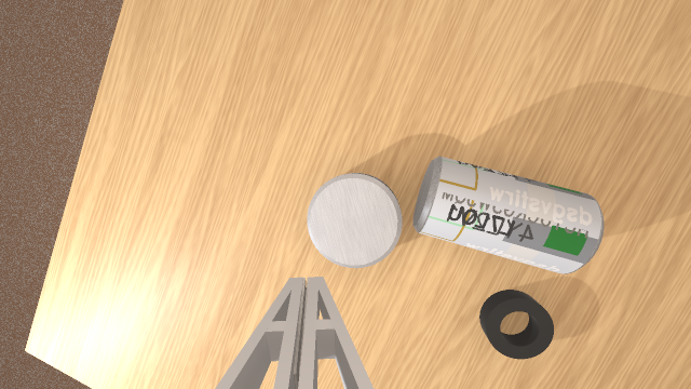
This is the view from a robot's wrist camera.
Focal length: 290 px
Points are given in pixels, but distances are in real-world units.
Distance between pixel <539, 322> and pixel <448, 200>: 14.9 cm
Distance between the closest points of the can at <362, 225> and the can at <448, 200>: 0.9 cm
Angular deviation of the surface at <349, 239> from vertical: 90 degrees
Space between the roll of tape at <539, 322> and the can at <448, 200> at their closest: 3.4 cm
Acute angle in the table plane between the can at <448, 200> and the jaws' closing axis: 16 degrees
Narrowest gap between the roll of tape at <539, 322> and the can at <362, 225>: 10.3 cm
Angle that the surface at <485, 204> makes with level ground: 9 degrees
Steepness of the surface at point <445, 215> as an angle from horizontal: 18 degrees
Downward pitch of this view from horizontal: 80 degrees
